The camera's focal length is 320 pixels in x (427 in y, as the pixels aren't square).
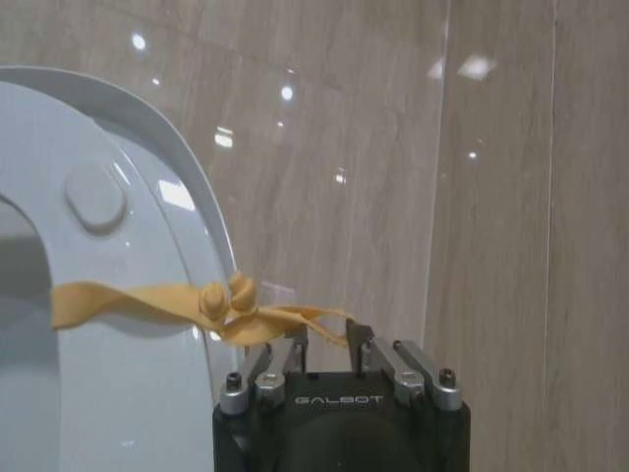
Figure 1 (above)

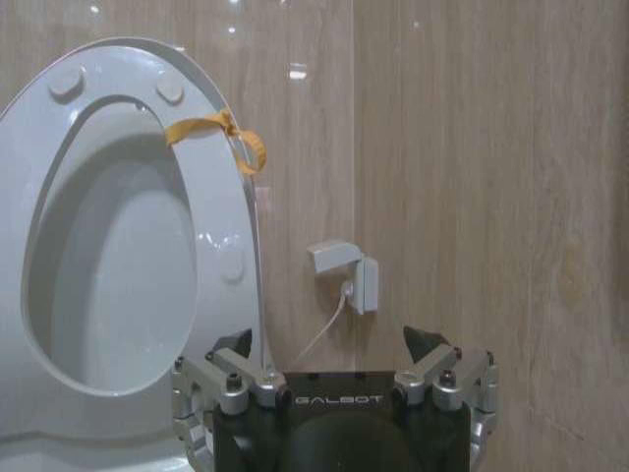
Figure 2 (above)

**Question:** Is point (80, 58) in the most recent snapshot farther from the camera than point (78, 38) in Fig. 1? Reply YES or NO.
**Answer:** NO

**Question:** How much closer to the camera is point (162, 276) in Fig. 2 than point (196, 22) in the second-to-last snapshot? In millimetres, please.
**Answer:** 78

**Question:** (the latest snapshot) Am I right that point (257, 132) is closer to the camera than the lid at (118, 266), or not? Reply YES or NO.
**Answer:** NO

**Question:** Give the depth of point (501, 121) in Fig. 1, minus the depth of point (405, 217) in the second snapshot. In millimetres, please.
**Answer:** -180

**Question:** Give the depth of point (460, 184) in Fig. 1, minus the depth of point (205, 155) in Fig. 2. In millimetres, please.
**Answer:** 127

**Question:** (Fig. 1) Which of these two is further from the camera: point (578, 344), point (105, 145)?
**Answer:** point (578, 344)

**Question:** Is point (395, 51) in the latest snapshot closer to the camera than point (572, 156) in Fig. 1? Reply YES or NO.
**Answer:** NO

